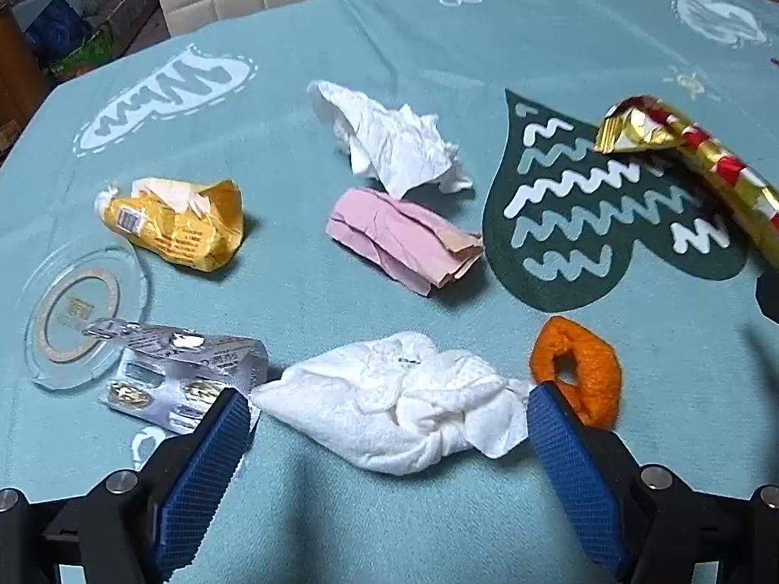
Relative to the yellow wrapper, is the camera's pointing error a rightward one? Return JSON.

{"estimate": "yes"}

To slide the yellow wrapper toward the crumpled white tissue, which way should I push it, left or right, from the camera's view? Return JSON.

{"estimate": "right"}

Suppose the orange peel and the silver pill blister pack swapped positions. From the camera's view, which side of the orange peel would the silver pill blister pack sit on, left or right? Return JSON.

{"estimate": "right"}

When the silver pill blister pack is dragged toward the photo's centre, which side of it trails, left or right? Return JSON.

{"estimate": "left"}

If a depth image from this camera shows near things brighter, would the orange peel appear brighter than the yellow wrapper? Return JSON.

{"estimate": "yes"}

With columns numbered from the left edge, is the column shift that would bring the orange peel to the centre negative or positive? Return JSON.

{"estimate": "negative"}

